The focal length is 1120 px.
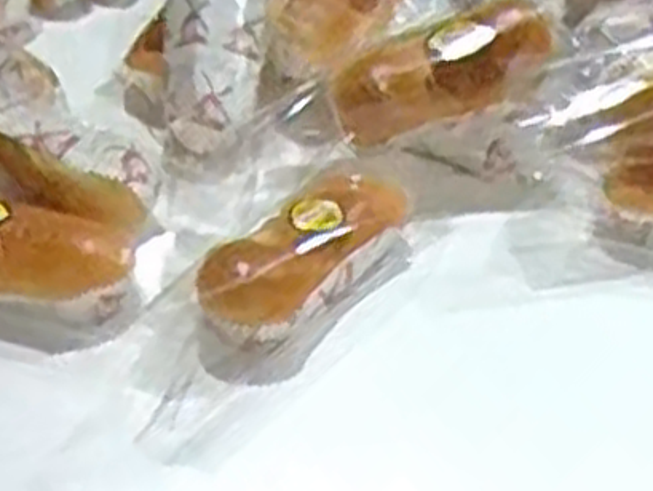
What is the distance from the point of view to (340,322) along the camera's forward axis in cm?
62.6

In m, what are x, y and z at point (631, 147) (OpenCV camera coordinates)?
(0.174, -0.056, 0.662)

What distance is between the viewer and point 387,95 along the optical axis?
2.273ft

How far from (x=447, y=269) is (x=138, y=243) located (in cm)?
18.0

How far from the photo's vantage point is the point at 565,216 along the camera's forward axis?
2.279ft

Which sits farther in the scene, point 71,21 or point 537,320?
point 71,21

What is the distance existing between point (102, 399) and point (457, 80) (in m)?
0.290

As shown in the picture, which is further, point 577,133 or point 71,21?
point 71,21

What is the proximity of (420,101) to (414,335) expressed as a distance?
157mm

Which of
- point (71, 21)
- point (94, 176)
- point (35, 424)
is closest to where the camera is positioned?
point (35, 424)

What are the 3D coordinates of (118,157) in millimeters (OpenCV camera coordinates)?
(-123, -52, 658)

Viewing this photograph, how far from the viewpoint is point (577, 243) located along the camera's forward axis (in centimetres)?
68.4

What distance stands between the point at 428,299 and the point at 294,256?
8.0 cm

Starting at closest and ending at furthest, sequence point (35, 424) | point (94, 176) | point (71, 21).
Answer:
point (35, 424)
point (94, 176)
point (71, 21)

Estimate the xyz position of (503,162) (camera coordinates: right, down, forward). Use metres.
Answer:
(0.109, -0.052, 0.705)

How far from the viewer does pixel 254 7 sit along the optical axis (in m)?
0.778

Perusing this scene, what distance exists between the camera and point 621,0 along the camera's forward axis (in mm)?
792

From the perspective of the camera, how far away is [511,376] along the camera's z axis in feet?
1.996

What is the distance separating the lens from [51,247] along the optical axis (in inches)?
25.08

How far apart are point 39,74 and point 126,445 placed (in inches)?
10.51

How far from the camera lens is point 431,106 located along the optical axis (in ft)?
2.296

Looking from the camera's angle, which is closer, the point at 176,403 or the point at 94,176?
the point at 176,403

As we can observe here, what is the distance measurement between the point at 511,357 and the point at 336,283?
0.103 meters
